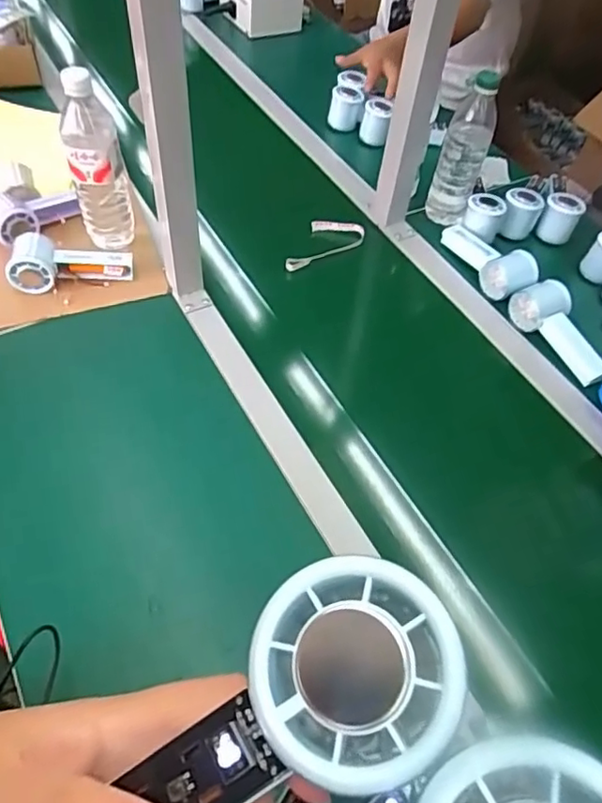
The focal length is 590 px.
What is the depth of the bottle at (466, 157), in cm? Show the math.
Edges: (492, 70), (436, 224)
Physical span ≈ 23.9 cm
Span in pixels = √((492 − 436)² + (224 − 70)²) = 164 px
Distance = focal length × physical span / span in pixels = 590 × 23.9 / 164 = 86.0 cm
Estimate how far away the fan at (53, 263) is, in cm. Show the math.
Edges: (10, 254), (132, 280)
Physical span ≈ 16.2 cm
Span in pixels = √((132 − 10)² + (280 − 254)²) = 125 px
Distance = focal length × physical span / span in pixels = 590 × 16.2 / 125 = 76.5 cm
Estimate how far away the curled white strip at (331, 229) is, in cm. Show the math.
Edges: (284, 262), (365, 231)
Physical span ≈ 12.6 cm
Span in pixels = √((365 − 284)² + (262 − 231)²) = 87 px
Distance = focal length × physical span / span in pixels = 590 × 12.6 / 87 = 85.4 cm
